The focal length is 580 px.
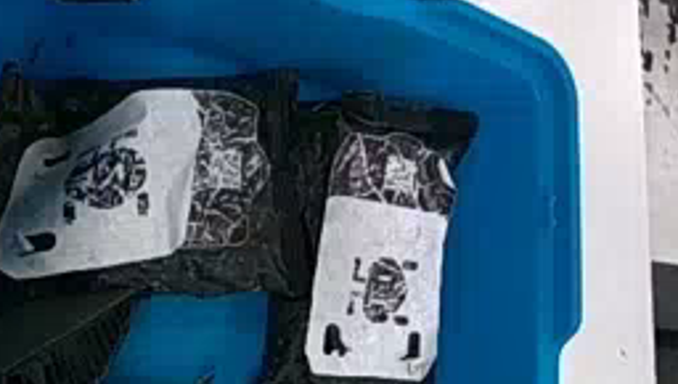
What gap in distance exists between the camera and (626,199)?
1.247 ft

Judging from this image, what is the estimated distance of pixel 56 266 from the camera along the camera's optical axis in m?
0.17

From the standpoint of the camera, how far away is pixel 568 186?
0.776 ft

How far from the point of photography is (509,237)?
0.24 m

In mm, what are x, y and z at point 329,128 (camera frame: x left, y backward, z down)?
(4, -228, -26)

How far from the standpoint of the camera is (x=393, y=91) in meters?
0.26

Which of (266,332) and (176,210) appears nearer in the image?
(176,210)

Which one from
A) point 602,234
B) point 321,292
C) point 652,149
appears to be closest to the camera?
point 321,292

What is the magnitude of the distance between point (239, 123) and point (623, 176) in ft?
0.94

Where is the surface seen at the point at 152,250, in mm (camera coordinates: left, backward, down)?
(58, -181, 18)

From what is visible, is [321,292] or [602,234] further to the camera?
[602,234]

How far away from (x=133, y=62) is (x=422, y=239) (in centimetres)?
13.4

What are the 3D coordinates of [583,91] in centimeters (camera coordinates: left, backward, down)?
(-16.1, -37.3, -6.7)

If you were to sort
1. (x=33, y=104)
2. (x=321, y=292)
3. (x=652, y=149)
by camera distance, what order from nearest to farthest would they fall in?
(x=33, y=104), (x=321, y=292), (x=652, y=149)

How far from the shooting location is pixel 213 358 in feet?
0.74

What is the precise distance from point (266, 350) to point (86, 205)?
0.313 ft

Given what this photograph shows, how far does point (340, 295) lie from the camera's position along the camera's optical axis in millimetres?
223

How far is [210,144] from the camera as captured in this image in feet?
0.65

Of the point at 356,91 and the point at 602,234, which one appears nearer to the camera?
the point at 356,91

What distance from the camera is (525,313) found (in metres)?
0.23

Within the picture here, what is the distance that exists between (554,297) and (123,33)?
0.648 ft

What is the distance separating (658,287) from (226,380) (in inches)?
68.70

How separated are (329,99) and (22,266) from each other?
0.473 ft
